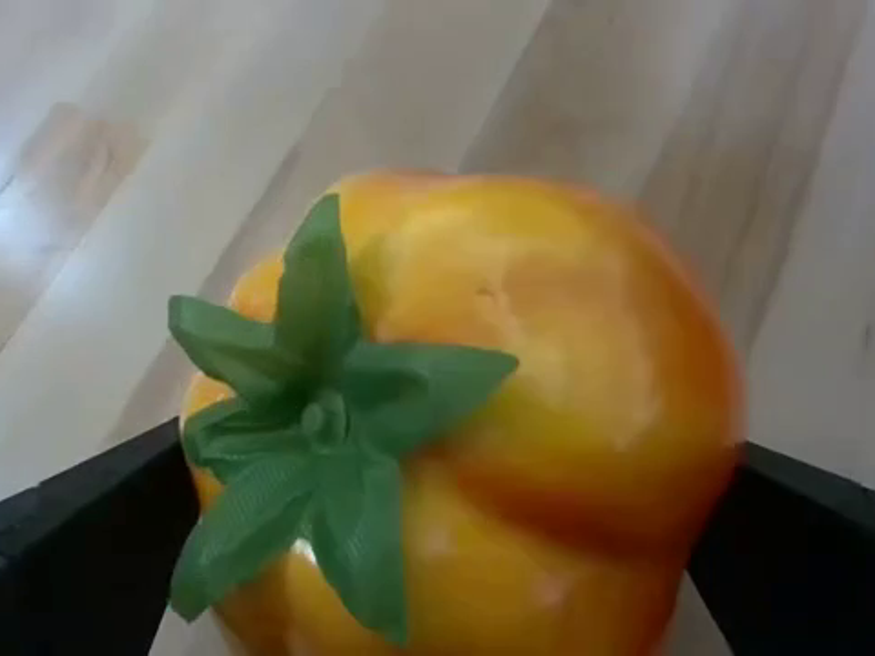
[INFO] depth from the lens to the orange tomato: 6.4 cm
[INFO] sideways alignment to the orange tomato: Right: 1.0 cm
